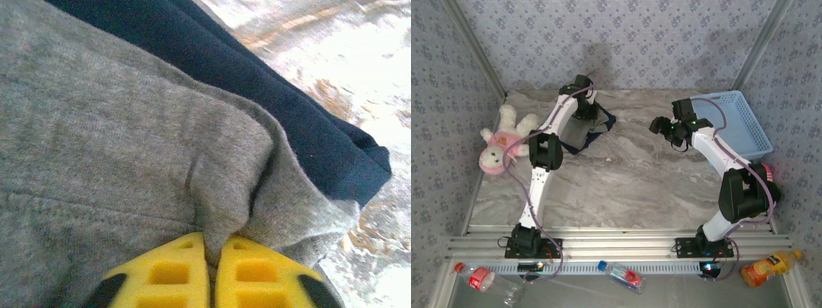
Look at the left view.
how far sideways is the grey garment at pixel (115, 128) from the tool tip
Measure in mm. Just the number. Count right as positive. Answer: -36
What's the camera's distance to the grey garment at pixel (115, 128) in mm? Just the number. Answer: 93
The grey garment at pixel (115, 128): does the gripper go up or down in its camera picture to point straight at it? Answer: up
